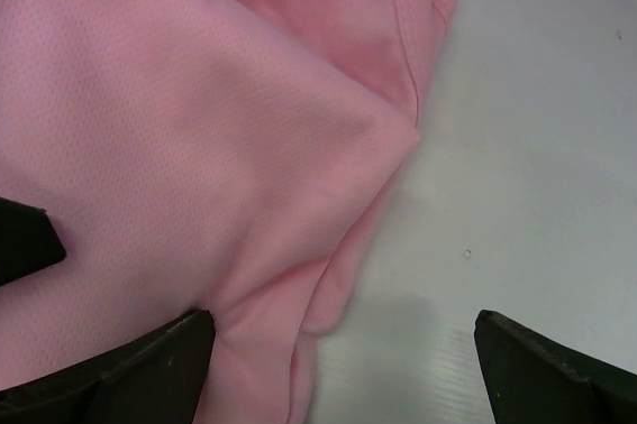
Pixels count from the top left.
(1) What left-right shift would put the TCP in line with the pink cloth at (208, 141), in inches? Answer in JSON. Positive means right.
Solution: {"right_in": -1.8}
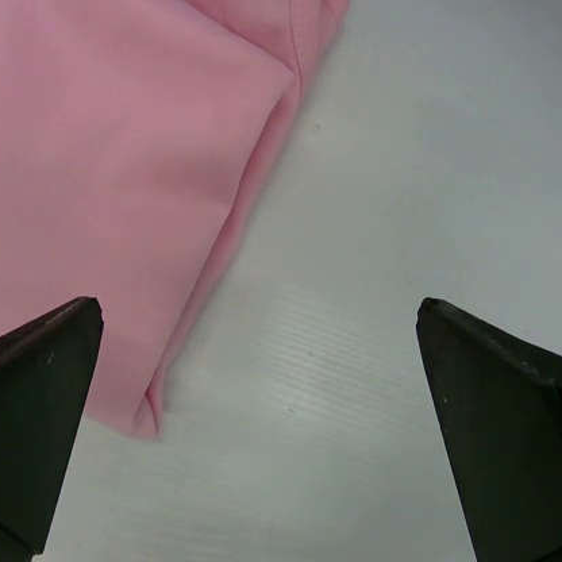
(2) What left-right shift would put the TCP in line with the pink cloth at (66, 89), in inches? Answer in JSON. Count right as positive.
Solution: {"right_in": -2.7}
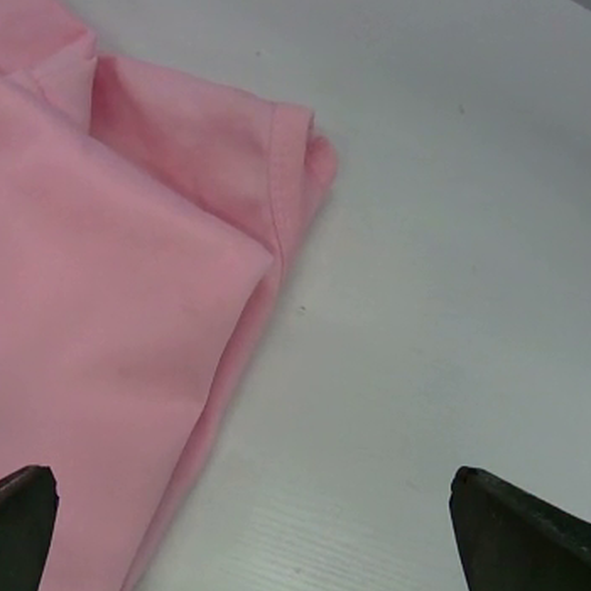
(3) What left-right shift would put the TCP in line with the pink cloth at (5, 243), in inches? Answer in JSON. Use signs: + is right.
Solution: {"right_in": -3.0}
